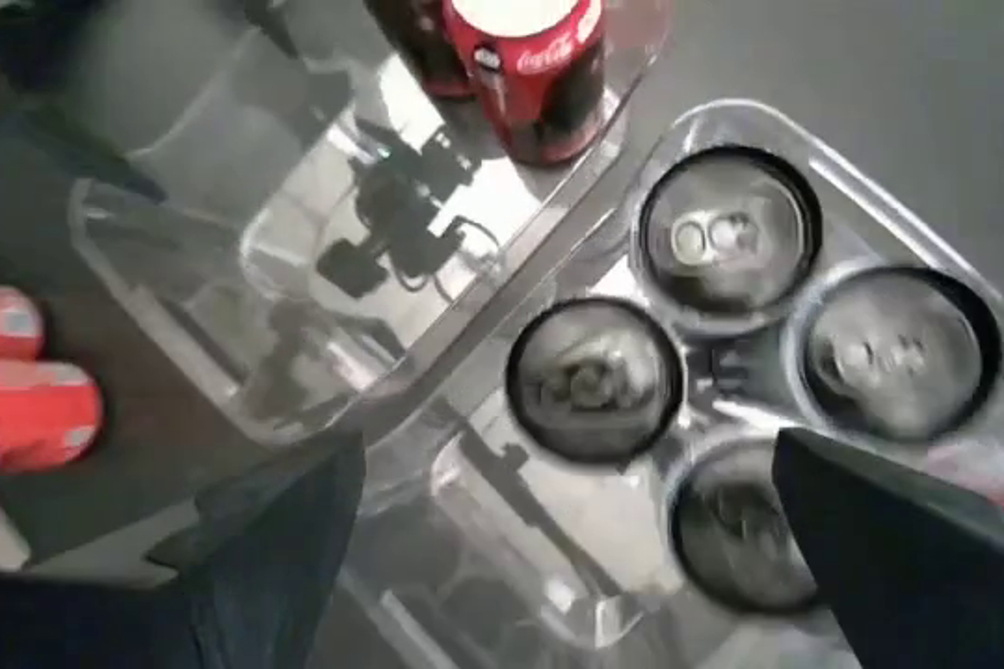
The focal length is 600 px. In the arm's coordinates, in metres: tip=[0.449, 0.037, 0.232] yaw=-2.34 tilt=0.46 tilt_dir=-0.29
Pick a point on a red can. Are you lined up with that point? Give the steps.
Red can: pixel (530, 43)
Where the gripper would land: (604, 411)
Gap right in the image ≈ -0.030 m
Gap up in the image ≈ 0.136 m
Image right, in the arm's axes = (cos(yaw), sin(yaw)) = (cos(-2.34), sin(-2.34)) = (-0.696, -0.718)
Image up, in the arm's axes = (-sin(yaw), cos(yaw)) = (0.718, -0.696)
Move = gap right × image right + gap up × image up = -0.030 × (-0.696, -0.718) + 0.136 × (0.718, -0.696) = (0.119, -0.073) m
Goal = tip + move = (0.449, 0.037) + (0.119, -0.073) = (0.568, -0.036) m
Distance to move = √(0.119² + (-0.073)²) = 0.140 m
Lined up (within 0.02 m)? 0.140 ≥ 0.02, so no
